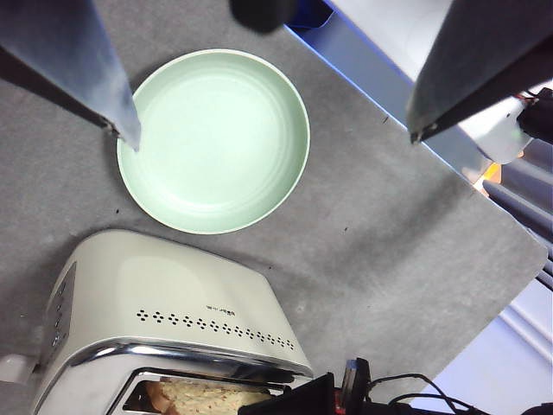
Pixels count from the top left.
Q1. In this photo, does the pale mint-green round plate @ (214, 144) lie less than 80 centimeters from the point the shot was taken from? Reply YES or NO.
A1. YES

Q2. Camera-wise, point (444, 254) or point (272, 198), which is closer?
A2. Point (272, 198)

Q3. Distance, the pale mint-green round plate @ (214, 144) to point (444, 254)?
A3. About 44.6 centimeters

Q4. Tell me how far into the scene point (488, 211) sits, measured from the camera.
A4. About 63.1 centimeters

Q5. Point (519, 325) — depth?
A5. About 126.2 centimeters

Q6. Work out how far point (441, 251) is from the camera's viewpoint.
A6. About 64.4 centimeters

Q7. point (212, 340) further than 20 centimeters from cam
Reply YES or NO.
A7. YES

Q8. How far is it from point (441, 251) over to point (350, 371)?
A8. About 38.5 centimeters

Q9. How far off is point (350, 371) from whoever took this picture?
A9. About 33.2 centimeters

